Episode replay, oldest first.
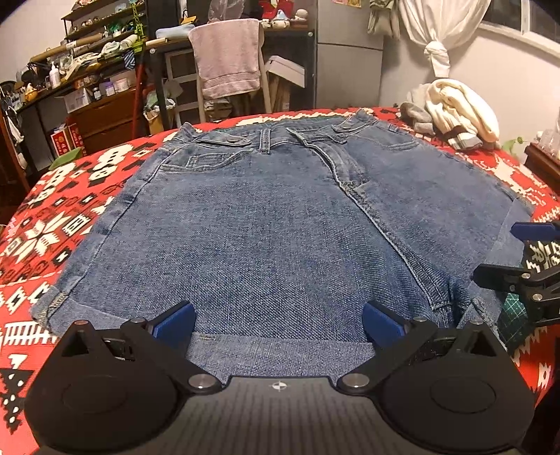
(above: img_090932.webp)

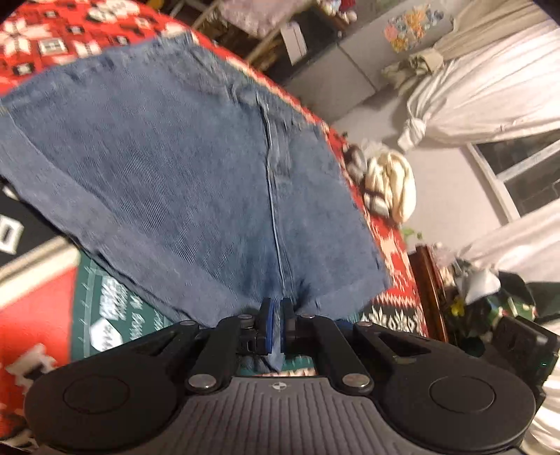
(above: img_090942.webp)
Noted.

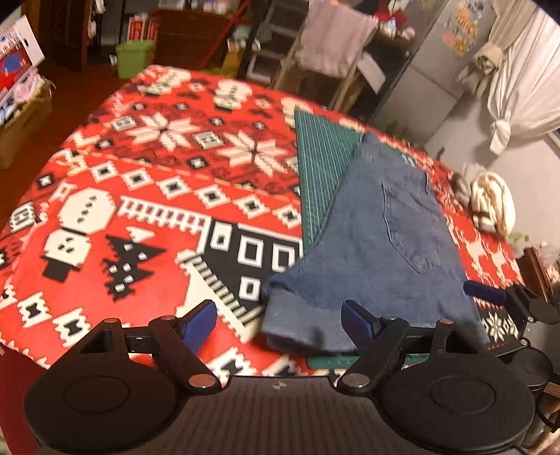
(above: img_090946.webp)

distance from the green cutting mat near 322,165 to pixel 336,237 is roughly 14.8 cm
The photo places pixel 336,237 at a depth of 27.4 cm.
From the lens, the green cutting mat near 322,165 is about 37.3 cm away.
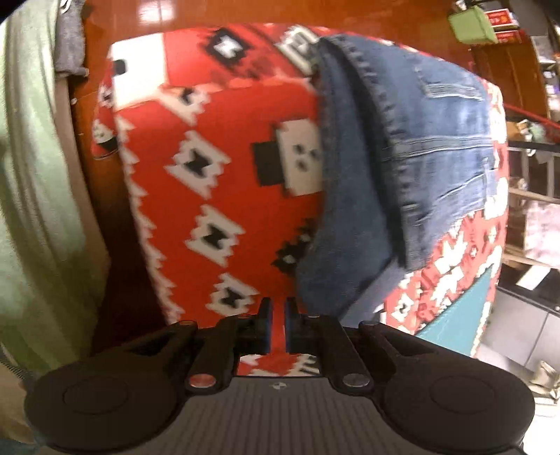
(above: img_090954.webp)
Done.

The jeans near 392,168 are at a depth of 15.9 cm.
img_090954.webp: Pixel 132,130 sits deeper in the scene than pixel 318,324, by 2.1 cm.
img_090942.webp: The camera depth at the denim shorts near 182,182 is 19.3 cm.
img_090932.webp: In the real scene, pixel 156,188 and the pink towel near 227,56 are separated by 103.4 cm, point to point.
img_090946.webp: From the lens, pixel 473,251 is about 41.2 cm away.
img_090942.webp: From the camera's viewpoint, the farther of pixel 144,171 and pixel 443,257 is pixel 443,257.
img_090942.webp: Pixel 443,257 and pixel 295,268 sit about 92.0 cm from each other.
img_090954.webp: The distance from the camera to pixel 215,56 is 12.5 cm.
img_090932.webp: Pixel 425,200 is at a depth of 22.7 cm.
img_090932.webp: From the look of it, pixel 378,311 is 12.1 cm from the camera.
